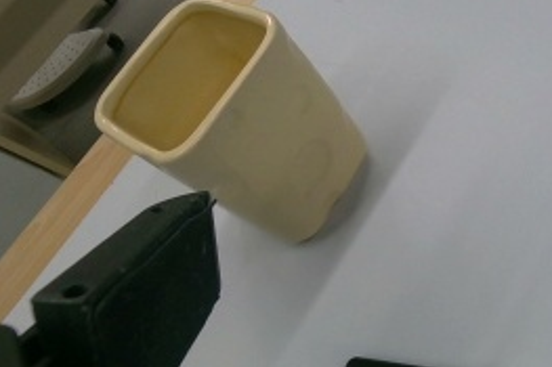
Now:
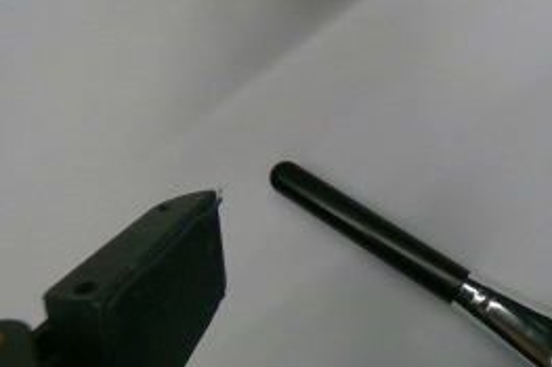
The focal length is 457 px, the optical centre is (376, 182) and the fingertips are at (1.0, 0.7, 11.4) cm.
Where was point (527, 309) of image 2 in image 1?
out of view
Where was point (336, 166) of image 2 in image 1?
[386, 346]
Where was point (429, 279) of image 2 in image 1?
out of view
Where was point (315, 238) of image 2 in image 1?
out of view
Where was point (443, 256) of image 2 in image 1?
out of view
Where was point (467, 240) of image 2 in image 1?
[496, 359]
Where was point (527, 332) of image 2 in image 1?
out of view
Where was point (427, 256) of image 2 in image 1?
out of view
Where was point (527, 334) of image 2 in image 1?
out of view
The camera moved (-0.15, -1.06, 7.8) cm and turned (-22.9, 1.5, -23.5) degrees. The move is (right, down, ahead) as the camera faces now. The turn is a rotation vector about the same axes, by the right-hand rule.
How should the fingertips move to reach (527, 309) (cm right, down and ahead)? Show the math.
Match in image 1: out of view, so can't triangulate
Depth by eye: about 13.1 cm
Right of the camera = (x - centre x) * depth / focal length = (527 - 376) * 13.1 / 457 = 4.3 cm
Down from the camera = (y - centre y) * depth / focal length = (309 - 182) * 13.1 / 457 = 3.6 cm
From the fingertips = (right, down, depth) - fingertips = (4.3, 3.6, 13.1) - (1.0, 0.7, 11.4) = (3.3, 2.9, 1.7) cm
Would the fingertips close on that exact spot? no
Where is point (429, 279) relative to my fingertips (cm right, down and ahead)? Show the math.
Match in image 1: out of view, so can't triangulate
Depth by eye: about 13.7 cm
Right of the camera = (x - centre x) * depth / focal length = (429 - 376) * 13.7 / 457 = 1.6 cm
Down from the camera = (y - centre y) * depth / focal length = (279 - 182) * 13.7 / 457 = 2.9 cm
From the fingertips = (right, down, depth) - fingertips = (1.6, 2.9, 13.7) - (1.0, 0.7, 11.4) = (0.6, 2.2, 2.3) cm
Would the fingertips close on that exact spot? no
